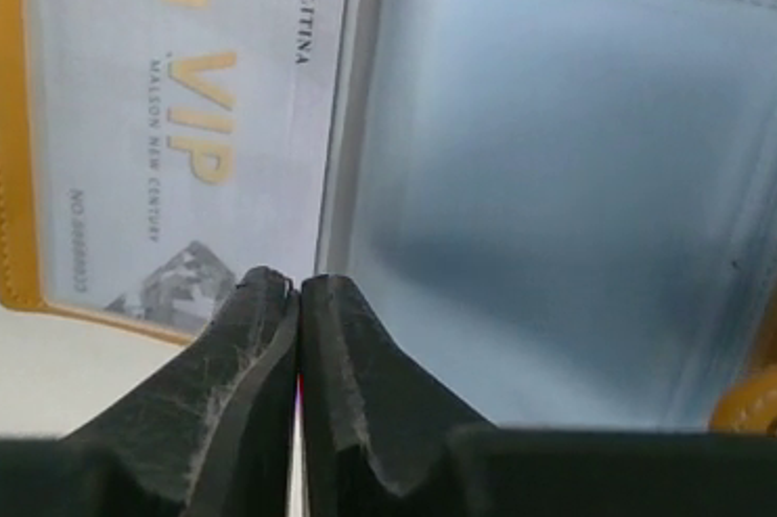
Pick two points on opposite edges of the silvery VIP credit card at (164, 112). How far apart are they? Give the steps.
Actual size ≈ 5.6 cm
Opposite edges: (33, 107), (332, 119)
Size in the image = √((332 - 33)² + (119 - 107)²) = 299 px
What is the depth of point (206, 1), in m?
0.149
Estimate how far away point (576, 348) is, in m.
0.151
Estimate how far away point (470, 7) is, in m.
0.136
